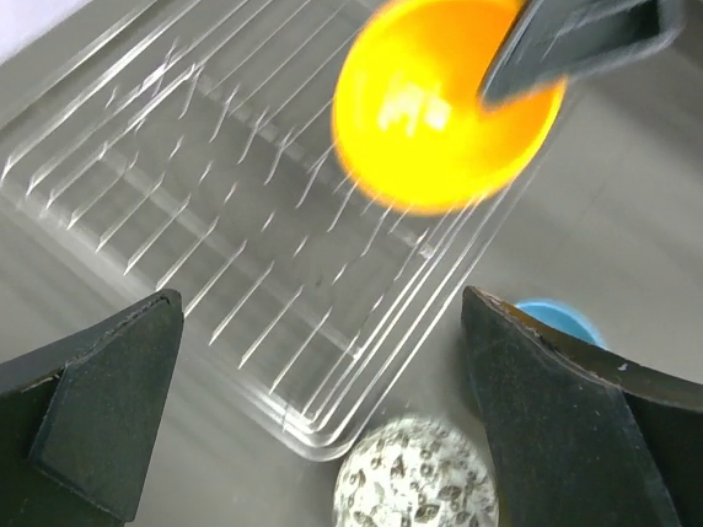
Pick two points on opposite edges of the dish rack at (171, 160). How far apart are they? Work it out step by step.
Actual size ≈ 40.9 cm
Edges: (141, 11), (463, 279)
Size in pixels = √((463 - 141)² + (279 - 11)²) = 419 px
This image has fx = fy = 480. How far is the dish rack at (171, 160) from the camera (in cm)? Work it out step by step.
Depth = focal length × actual size / size in pixels = 480 × 40.9 / 419 = 46.9 cm
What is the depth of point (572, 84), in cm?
53.2
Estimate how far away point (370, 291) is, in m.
0.43
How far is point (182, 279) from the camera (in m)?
0.41
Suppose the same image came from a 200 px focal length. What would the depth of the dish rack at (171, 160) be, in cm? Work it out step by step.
Depth = focal length × actual size / size in pixels = 200 × 40.9 / 419 = 19.5 cm
